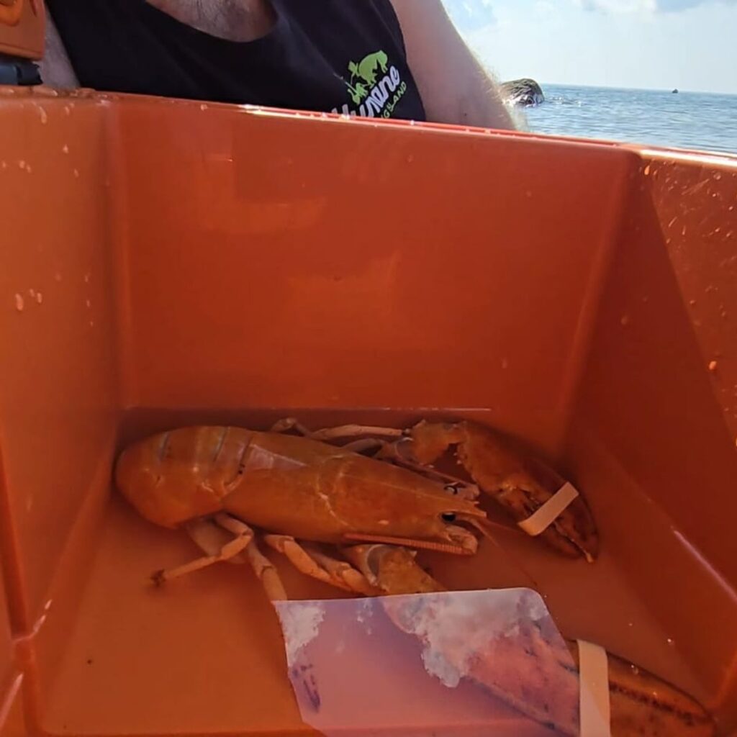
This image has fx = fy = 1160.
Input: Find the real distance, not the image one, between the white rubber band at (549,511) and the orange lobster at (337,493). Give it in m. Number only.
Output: 0.11
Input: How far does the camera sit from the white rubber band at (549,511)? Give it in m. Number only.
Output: 0.62
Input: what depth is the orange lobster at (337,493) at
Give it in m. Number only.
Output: 0.63
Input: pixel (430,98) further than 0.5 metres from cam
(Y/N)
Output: Y
